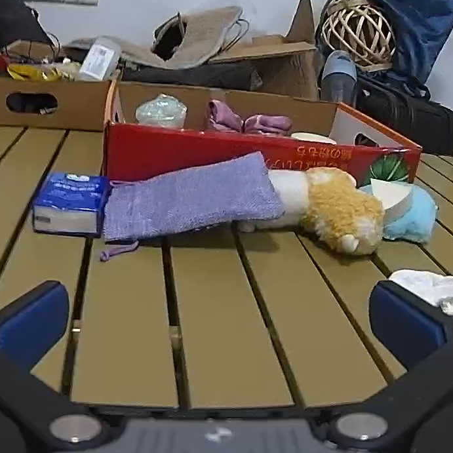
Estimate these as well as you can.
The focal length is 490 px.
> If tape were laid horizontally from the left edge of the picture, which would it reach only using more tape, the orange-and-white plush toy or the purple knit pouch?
the orange-and-white plush toy
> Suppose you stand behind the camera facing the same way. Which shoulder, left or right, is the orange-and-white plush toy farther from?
left
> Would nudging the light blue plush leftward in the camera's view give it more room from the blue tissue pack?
no
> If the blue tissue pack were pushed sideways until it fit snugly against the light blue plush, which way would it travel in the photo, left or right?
right
